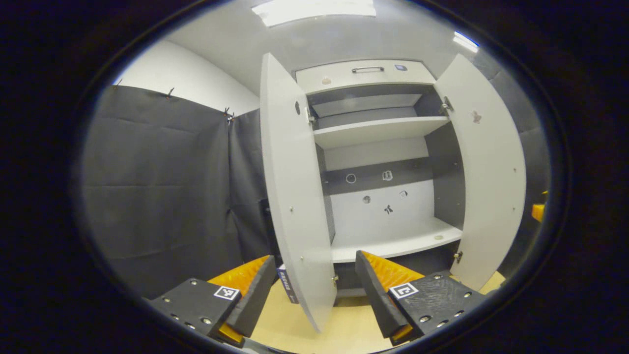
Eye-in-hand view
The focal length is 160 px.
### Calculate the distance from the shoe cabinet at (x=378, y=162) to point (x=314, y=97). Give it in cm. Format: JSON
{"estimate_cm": 35.6}

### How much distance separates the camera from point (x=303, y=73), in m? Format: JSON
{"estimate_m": 0.390}

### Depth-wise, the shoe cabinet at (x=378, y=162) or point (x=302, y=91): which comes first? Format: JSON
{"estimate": "point (x=302, y=91)"}

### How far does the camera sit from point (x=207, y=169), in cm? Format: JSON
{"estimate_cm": 87.8}

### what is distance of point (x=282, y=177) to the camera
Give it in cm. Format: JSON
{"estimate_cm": 19.5}

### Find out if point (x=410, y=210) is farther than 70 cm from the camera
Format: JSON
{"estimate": false}

